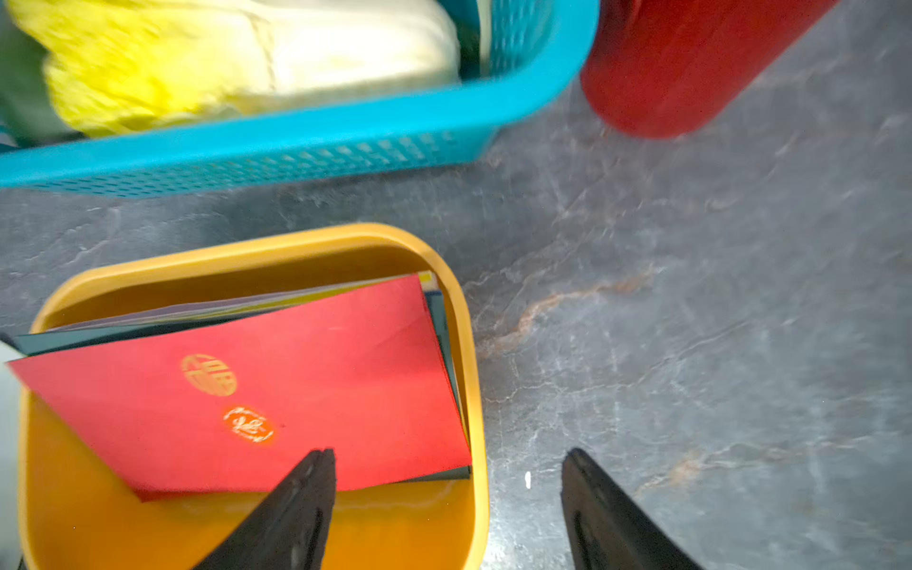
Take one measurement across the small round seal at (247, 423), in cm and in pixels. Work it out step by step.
Actual size: about 2.6 cm
Edge pixels: (225, 413), (272, 436)
Size in the image = sqrt((272 - 225)^2 + (436 - 413)^2) = 52 px
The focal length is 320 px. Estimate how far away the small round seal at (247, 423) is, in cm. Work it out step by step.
Distance = focal length * actual size / size in the image = 320 * 2.6 / 52 = 16.0 cm
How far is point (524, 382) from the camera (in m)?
0.194
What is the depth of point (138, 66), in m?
0.143
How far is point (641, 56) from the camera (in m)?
0.150
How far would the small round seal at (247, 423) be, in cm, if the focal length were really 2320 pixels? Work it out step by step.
Distance = focal length * actual size / size in the image = 2320 * 2.6 / 52 = 116.0 cm
